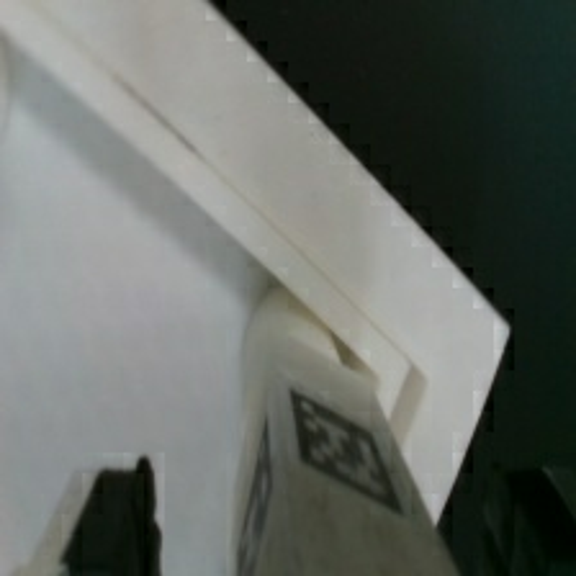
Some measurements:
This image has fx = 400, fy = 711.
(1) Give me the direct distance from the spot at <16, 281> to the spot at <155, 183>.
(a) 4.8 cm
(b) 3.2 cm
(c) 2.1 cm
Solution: a
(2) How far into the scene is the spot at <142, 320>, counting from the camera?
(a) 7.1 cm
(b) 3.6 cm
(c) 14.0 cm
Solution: c
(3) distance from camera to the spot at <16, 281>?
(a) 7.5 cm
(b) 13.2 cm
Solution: b
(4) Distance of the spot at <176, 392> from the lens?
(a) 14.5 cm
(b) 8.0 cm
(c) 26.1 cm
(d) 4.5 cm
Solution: a
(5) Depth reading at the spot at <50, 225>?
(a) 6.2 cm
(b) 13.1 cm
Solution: b
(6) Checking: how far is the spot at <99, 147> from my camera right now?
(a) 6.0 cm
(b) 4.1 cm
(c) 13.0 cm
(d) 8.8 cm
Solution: c
